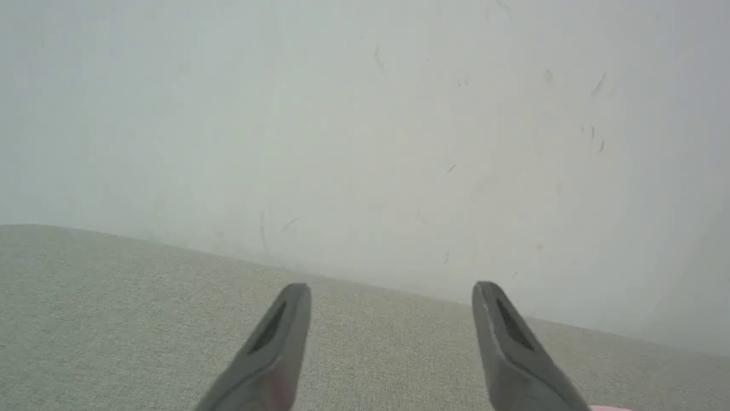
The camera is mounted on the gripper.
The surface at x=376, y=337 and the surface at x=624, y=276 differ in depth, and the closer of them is the surface at x=376, y=337.
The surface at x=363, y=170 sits 0.561 m from the camera.
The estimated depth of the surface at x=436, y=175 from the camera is 0.552 m.
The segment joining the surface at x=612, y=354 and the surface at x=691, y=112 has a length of 0.323 m.
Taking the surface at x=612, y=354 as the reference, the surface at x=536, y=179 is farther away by 0.139 m.
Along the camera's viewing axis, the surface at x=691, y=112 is 0.485 m out.
